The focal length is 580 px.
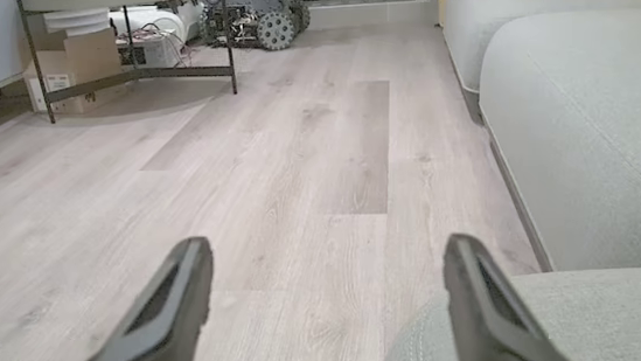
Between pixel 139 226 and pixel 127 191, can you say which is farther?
pixel 127 191

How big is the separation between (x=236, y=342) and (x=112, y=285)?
33.4 centimetres

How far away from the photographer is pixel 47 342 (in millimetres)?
1014

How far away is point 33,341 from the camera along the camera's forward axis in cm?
101.7

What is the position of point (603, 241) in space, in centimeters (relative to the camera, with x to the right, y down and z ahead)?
(33.6, 7.2, 69.5)

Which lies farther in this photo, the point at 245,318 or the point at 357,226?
the point at 357,226

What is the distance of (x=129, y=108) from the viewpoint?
2.30 meters

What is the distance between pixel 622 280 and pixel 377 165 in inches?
44.70

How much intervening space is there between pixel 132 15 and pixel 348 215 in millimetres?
2047

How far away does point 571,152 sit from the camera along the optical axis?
2.740 feet

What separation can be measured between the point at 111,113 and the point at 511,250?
166.3 centimetres

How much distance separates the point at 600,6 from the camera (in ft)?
5.08

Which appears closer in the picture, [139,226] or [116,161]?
[139,226]

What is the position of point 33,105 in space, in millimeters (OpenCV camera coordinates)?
(-1145, -298, 2342)

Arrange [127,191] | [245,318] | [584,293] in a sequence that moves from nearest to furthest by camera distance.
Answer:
[584,293] → [245,318] → [127,191]

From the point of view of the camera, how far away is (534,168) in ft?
3.34

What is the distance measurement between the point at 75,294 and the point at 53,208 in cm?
45.6

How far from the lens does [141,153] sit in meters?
1.82

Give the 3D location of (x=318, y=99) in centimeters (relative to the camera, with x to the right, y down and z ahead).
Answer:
(-0.4, -30.3, 220.4)

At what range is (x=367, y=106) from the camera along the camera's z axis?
2.07m

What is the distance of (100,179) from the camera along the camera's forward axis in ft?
5.47

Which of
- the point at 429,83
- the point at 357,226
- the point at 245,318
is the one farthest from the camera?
the point at 429,83

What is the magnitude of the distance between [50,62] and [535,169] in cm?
185.9
